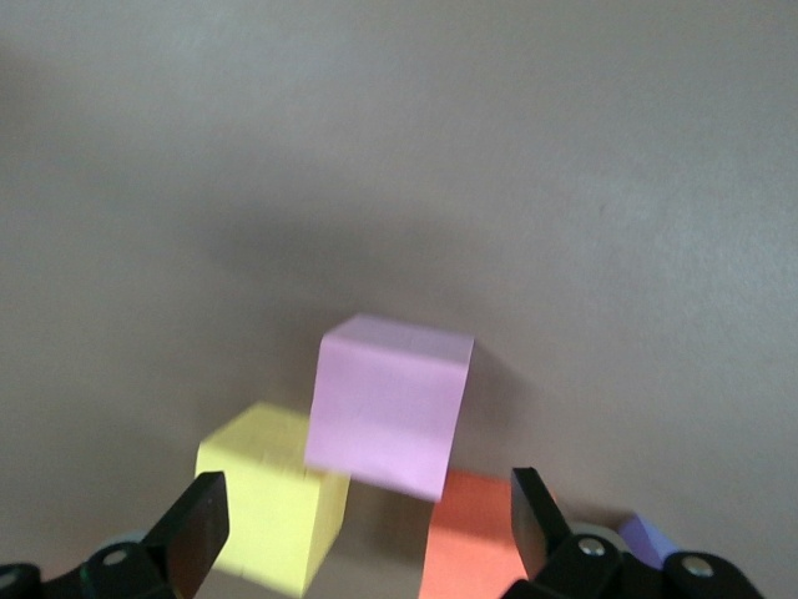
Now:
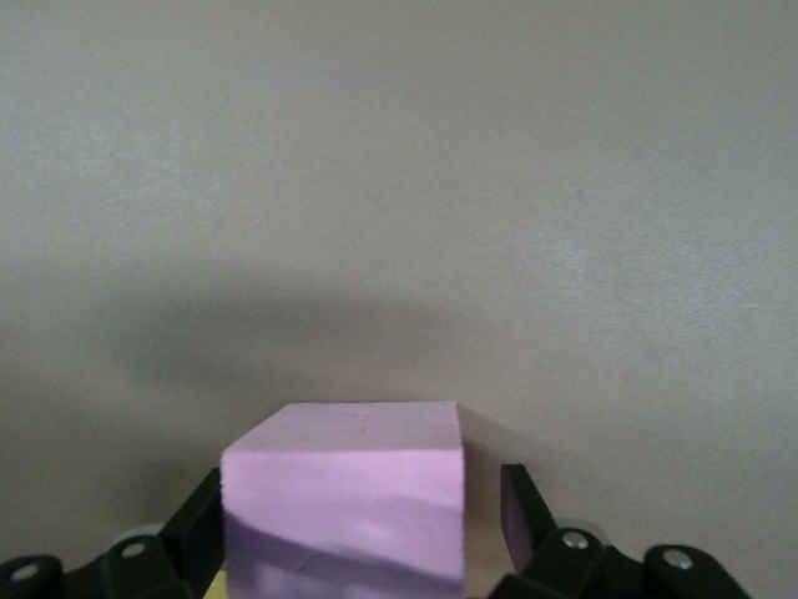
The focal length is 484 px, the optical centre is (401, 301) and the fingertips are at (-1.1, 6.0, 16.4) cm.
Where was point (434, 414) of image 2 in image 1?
[456, 344]
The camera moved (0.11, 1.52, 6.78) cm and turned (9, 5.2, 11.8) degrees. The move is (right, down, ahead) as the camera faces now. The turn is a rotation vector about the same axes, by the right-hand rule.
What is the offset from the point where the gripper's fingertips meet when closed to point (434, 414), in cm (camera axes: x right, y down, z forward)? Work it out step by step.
Match in image 1: (456, 344)
Lens distortion: small
With the camera's turn undone = (456, 344) rotated by (-9, -5.2, -11.8) degrees = (429, 413)
Disparity in x = 429 - 434 = -5 px, too small to triangulate
Estimated depth ≈ 16.3 cm
Right of the camera = (x - centre x) · depth / focal length = (434 - 401) · 16.3 / 484 = 1.1 cm
Down from the camera = (y - centre y) · depth / focal length = (414 - 301) · 16.3 / 484 = 3.8 cm
Offset = (right, down, depth) - fingertips = (1.1, 3.8, 16.3) - (-1.1, 6.0, 16.4) = (2.2, -2.2, -0.1) cm
Is that point where the fingertips would close? no
